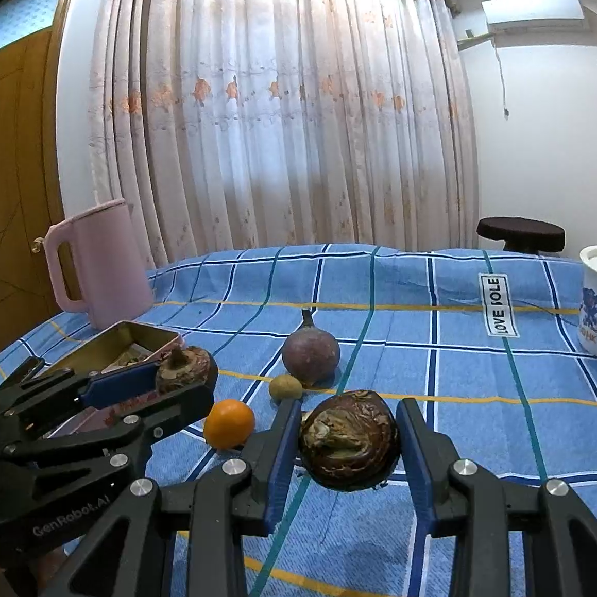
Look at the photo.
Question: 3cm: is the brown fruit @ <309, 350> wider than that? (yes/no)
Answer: yes

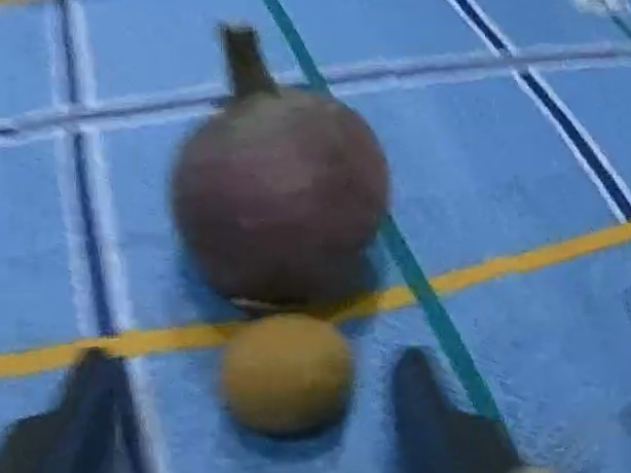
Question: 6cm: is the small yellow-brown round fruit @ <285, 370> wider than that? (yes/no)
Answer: no

